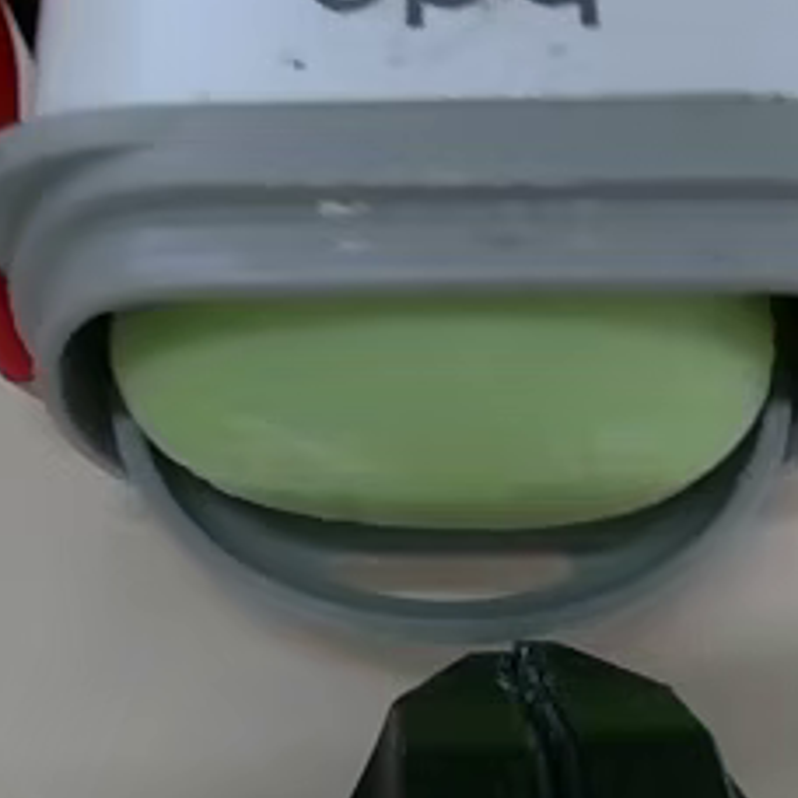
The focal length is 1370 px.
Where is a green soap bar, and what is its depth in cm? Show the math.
Position in the image: (505, 407)
Edge pixels: (131, 411), (757, 411)
Apparent span = 757 - 131 = 626 px
Real span ≈ 4.5 cm
Depth = focal length × real span / apparent span = 1370 × 4.5 / 626 = 9.8 cm
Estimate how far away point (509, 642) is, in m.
0.113
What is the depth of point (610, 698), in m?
0.085
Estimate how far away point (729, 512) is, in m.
0.106
